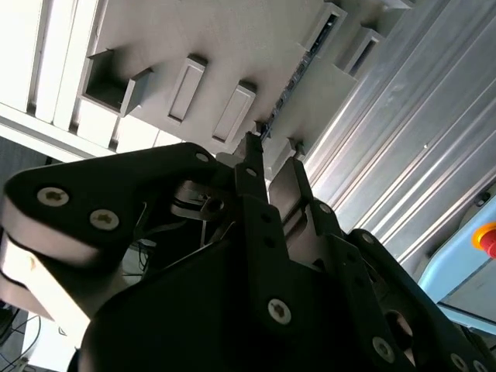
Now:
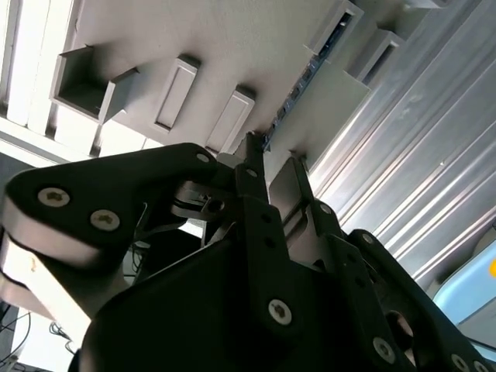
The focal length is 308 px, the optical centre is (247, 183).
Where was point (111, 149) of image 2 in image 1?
[128, 143]
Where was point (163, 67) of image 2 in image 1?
[174, 66]
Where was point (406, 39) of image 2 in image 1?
[386, 36]
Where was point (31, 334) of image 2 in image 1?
[41, 336]
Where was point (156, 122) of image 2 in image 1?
[169, 115]
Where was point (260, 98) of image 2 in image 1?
[260, 90]
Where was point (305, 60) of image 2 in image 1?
[299, 56]
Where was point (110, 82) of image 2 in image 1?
[130, 80]
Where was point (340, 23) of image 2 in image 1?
[327, 23]
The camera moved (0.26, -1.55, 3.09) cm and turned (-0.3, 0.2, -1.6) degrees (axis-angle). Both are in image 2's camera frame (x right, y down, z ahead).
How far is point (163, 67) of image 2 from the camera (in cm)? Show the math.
In image 1: (174, 66)
Lens distortion: small
With the camera's turn undone = (174, 66) rotated by (0.3, -0.2, 1.6) degrees = (176, 62)
Disparity in x = 176 - 163 = 13 px
Pixels from centre = 176 - 247 = -71 px
Depth = (focal length * move right - pixels from centre * move ahead) / disparity = (308 * 0.26 - (-71) * 3.09) / 13 = (80.08 - (-219.39)) / 13 = 299.47 / 13 = 23.0 cm
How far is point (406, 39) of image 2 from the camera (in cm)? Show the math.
In image 1: (386, 36)
Lens distortion: small
With the camera's turn undone = (386, 36) rotated by (0.3, -0.2, 1.6) degrees = (389, 38)
Disparity in x = 389 - 406 = -17 px
Pixels from centre = 389 - 247 = 142 px
Depth = (focal length * move right - pixels from centre * move ahead) / disparity = (308 * 0.26 - 142 * 3.09) / (-17) = (80.08 - 438.78) / (-17) = -358.7 / (-17) = 21.1 cm
